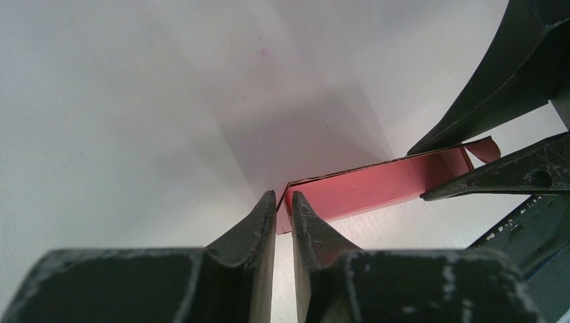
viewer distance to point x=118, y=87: 22.0 cm
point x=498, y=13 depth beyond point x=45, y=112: 9.6 cm
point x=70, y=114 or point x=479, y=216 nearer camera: point x=70, y=114
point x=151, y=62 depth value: 22.6 cm
